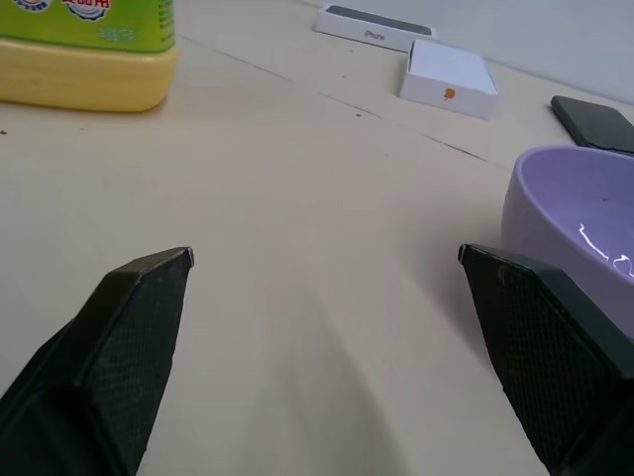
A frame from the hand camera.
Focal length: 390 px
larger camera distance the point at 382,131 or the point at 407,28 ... The point at 407,28.
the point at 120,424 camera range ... 6 centimetres.
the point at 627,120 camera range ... 43 centimetres.
